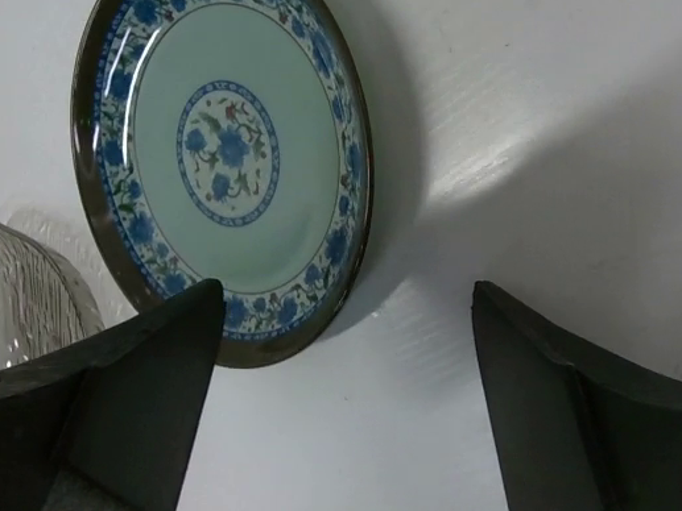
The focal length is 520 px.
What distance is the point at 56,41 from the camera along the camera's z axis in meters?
0.24

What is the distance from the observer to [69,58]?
0.24 meters

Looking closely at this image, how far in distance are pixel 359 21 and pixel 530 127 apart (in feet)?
0.20

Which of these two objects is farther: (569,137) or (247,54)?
(247,54)

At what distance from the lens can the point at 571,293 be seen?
0.13m

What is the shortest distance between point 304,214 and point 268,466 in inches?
4.49

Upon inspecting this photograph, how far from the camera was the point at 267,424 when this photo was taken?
21.6 centimetres

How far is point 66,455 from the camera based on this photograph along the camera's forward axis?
0.250 feet

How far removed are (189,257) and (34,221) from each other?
0.430ft

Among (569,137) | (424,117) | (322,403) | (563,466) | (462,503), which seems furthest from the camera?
(322,403)

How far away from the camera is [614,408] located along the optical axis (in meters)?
0.06

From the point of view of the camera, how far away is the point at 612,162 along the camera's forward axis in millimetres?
121

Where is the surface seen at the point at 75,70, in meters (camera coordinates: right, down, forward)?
(-0.106, -0.074, 0.207)

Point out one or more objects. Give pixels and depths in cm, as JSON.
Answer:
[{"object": "teal-blue patterned plate", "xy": [224, 140], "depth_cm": 18.9}]

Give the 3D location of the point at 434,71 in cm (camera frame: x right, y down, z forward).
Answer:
(2.6, -5.1, 14.1)

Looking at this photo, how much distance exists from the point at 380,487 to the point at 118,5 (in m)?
0.20

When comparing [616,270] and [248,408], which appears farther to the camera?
[248,408]

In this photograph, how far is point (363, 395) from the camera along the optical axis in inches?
7.22
